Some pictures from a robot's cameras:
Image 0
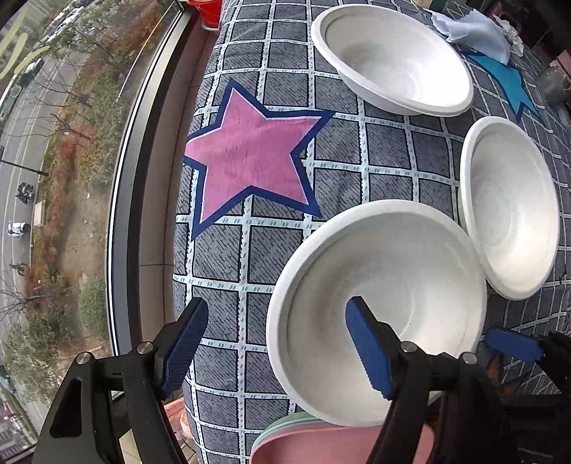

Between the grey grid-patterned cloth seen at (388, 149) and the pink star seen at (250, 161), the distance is 0.136 metres.
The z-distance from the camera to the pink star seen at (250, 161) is 0.208 metres.
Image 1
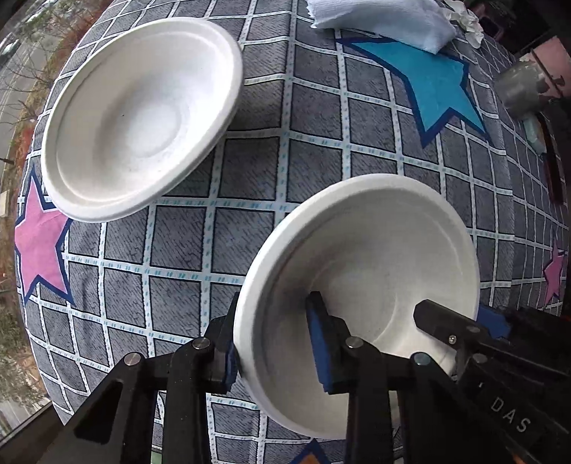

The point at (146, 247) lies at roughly 0.158 metres from the camera.
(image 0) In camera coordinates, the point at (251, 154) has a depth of 0.209 metres.
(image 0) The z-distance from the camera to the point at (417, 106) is 0.143 metres.
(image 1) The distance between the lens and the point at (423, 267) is 0.121 metres.
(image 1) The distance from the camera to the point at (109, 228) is 0.156 metres.
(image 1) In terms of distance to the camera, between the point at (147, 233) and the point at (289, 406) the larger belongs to the point at (147, 233).
